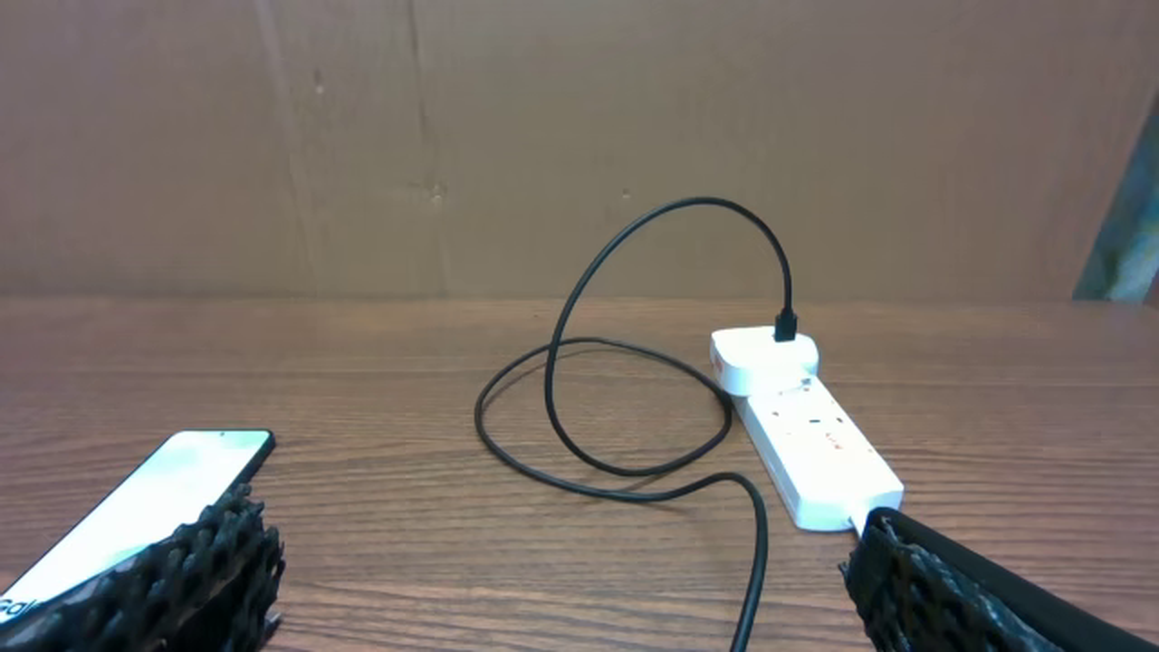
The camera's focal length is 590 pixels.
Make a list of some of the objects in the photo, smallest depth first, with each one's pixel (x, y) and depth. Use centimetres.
- white charger adapter: [826, 475]; 33.4 cm
- smartphone: [191, 471]; 37.5 cm

